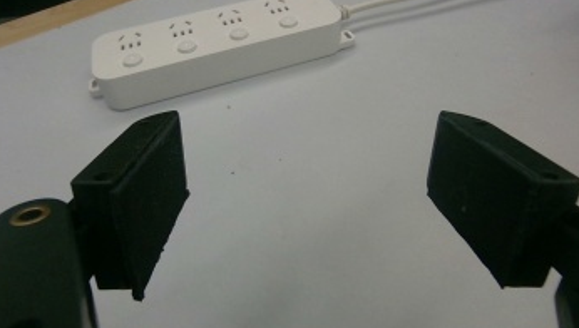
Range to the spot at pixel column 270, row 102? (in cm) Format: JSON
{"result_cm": 28.2}
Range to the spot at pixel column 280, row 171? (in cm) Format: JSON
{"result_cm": 23.9}
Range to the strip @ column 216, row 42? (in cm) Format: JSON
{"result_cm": 28.1}
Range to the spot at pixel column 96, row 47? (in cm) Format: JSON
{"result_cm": 28.4}
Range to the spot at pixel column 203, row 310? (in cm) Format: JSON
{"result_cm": 18.6}
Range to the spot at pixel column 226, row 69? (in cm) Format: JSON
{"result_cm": 28.7}
